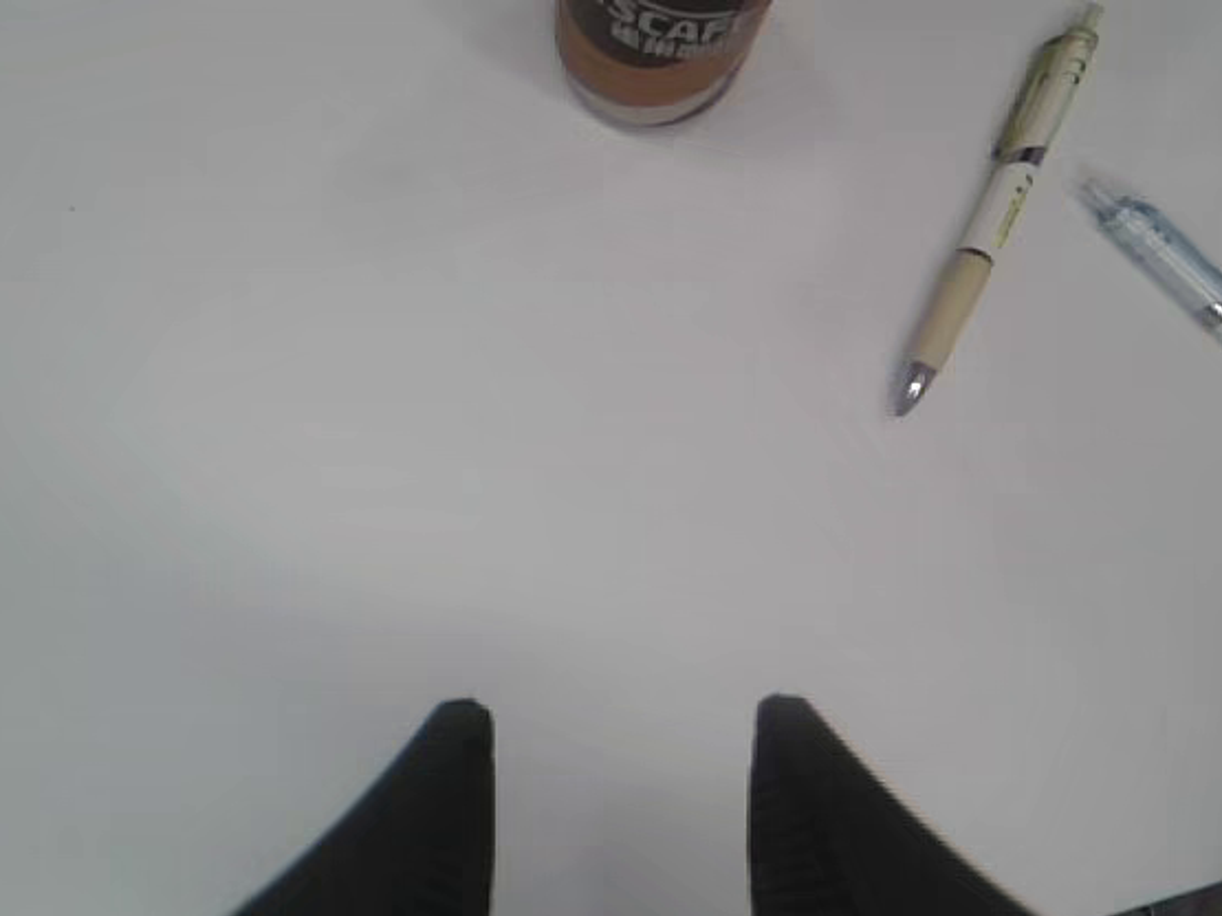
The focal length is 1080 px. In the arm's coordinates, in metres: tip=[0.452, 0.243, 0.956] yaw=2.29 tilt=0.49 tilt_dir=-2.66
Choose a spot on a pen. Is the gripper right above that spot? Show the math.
Pen: at (1060, 64)
Spot straight below the gripper: (529, 670)
Gap right in the image ≈ 0.161 m
Gap up in the image ≈ 0.187 m
Image right, in the arm's axes = (cos(yaw), sin(yaw)) = (cos(2.29), sin(2.29)) = (-0.659, 0.752)
Image up, in the arm's axes = (-sin(yaw), cos(yaw)) = (-0.752, -0.659)
Move = gap right × image right + gap up × image up = 0.161 × (-0.659, 0.752) + 0.187 × (-0.752, -0.659) = (-0.247, -0.002) m
New position = tip + move = (0.452, 0.243) + (-0.247, -0.002) = (0.205, 0.241) m
Length of the move = √((-0.247)² + (-0.002)²) = 0.247 m
Lined up (within 0.02 m)? 0.247 ≥ 0.02, so no
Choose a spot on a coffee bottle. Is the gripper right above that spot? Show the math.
Coffee bottle: at (644, 60)
Spot straight below the gripper: (529, 670)
Gap right in the image ≈ 0.025 m
Gap up in the image ≈ 0.161 m
Image right, in the arm's axes = (cos(yaw), sin(yaw)) = (cos(2.29), sin(2.29)) = (-0.659, 0.752)
Image up, in the arm's axes = (-sin(yaw), cos(yaw)) = (-0.752, -0.659)
Move = gap right × image right + gap up × image up = 0.025 × (-0.659, 0.752) + 0.161 × (-0.752, -0.659) = (-0.138, -0.087) m
New position = tip + move = (0.452, 0.243) + (-0.138, -0.087) = (0.314, 0.156) m
Length of the move = √((-0.138)² + (-0.087)²) = 0.163 m
Lined up (within 0.02 m)? 0.163 ≥ 0.02, so no
